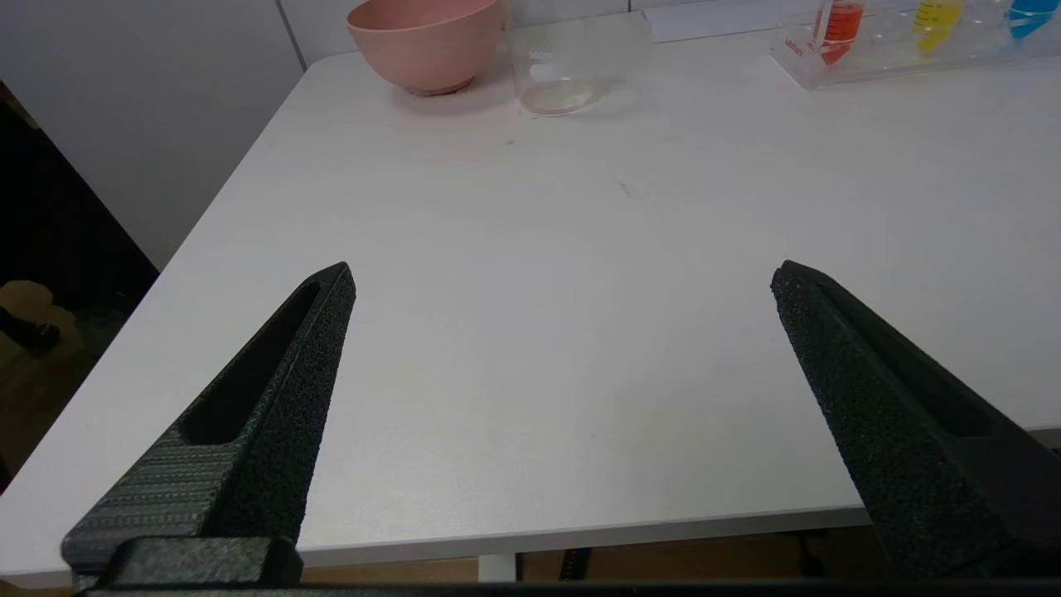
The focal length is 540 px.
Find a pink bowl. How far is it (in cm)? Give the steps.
Pixel: (428, 40)
Endpoints: (359, 47), (496, 47)
Span in pixels = 496 - 359 = 137 px
Physical span ≈ 12.2 cm
Depth = focal length * physical span / span in pixels = 540 * 12.2 / 137 = 48.1 cm
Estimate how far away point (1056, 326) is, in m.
0.247
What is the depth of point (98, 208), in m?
1.037
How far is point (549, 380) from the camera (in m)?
0.263
